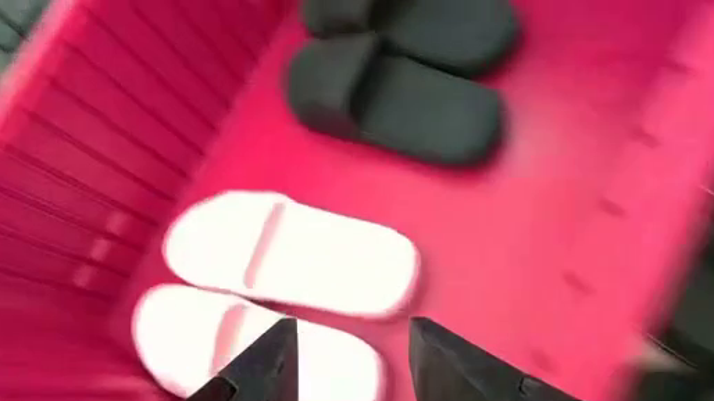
To reach the black slide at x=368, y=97 in this image, which way should the flip-flop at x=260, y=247 go vertically? Up
State whether the black slide lies to the right or left of the flip-flop as seen in the image. Right
Advancing 0.16 meters: do the gripper fingertips stop short of the flip-flop? Yes
